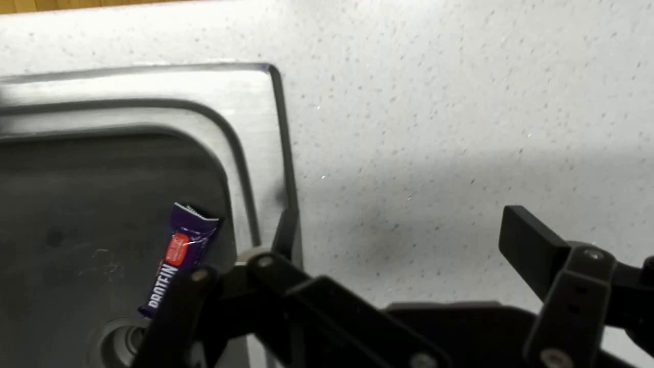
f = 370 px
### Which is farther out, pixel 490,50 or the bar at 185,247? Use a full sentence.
In this photo, of pixel 490,50 and the bar at 185,247, the more distant one is the bar at 185,247.

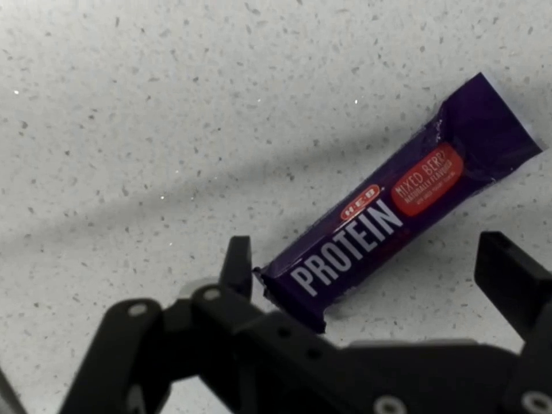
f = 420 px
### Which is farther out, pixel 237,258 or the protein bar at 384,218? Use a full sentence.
In this photo, of pixel 237,258 and the protein bar at 384,218, the more distant one is the protein bar at 384,218.

